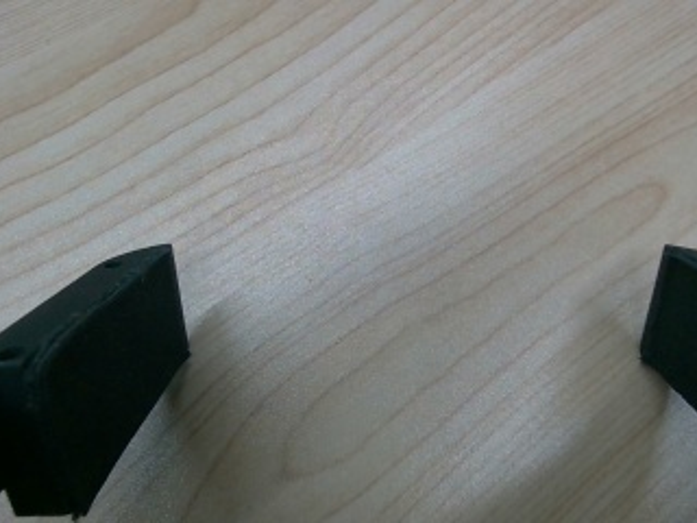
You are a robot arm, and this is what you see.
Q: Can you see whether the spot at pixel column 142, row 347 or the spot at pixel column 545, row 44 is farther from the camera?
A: The spot at pixel column 545, row 44 is the farther one.
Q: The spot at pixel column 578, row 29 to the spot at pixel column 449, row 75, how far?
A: Looks like 4.1 centimetres.
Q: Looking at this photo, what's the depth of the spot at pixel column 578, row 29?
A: The spot at pixel column 578, row 29 sits about 12.9 centimetres away.
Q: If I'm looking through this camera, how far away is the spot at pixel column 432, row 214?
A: Approximately 10.9 centimetres.
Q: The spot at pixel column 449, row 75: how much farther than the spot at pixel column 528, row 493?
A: Approximately 3.9 centimetres.
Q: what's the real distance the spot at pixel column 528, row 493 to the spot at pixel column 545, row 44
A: Approximately 11.3 centimetres.
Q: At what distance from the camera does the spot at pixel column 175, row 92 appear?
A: I'd estimate 12.6 centimetres.
